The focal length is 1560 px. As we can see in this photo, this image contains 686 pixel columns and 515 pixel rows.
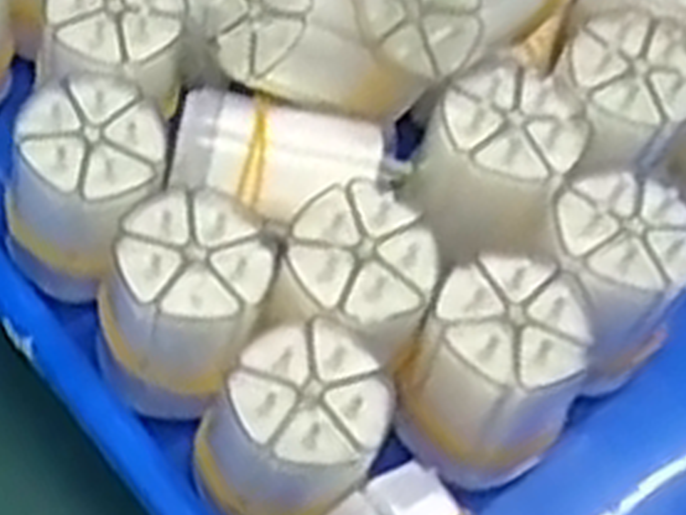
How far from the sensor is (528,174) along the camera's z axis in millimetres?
409

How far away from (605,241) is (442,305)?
4.5 centimetres

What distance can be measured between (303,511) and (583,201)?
0.343ft

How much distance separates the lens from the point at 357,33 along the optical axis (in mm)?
419

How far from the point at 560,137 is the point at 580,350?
0.201ft

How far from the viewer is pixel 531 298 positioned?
1.278ft

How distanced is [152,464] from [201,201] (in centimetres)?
6.6

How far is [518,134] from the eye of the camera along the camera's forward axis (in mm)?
413

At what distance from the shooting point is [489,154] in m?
0.412

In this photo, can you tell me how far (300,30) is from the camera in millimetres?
409

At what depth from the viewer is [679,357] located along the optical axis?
0.458 m

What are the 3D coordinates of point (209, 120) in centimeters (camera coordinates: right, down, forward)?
(-3.6, -3.7, 42.3)

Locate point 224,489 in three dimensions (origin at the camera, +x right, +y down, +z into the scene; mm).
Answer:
(-29, 57, 386)

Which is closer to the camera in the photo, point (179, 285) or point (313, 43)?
point (179, 285)

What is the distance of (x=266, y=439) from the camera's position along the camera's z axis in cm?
35.9

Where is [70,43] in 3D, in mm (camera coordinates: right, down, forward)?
(-71, -56, 402)

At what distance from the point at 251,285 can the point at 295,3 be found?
8.1cm

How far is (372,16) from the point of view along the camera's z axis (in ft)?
1.365

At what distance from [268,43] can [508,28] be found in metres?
0.067

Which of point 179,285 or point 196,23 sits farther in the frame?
point 196,23
